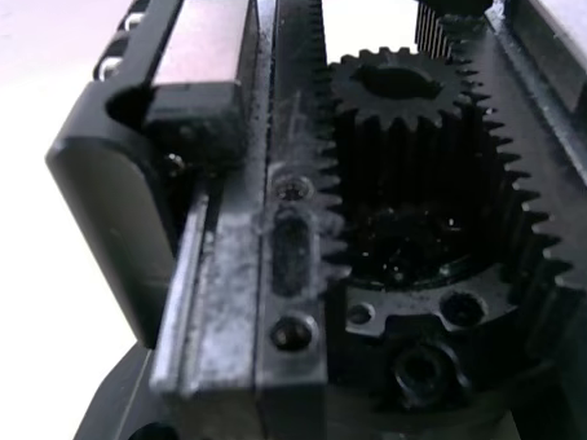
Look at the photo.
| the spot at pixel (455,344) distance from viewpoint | 5.6 cm |
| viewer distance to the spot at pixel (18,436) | 9.3 cm |
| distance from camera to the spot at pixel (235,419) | 4.7 cm |
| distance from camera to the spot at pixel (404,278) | 6.7 cm |
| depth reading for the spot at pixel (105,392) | 6.8 cm |
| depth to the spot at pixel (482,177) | 6.1 cm |
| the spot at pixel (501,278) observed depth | 5.9 cm |
